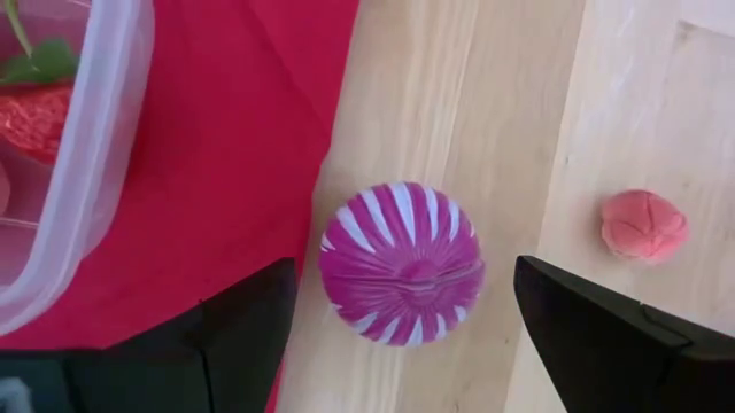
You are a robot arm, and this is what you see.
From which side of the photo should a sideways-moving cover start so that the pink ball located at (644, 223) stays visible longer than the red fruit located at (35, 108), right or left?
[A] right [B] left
[B] left

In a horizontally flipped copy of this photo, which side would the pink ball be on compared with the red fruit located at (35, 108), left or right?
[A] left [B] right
[A] left

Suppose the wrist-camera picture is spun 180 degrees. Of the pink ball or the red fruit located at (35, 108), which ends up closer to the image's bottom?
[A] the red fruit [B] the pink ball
[A] the red fruit

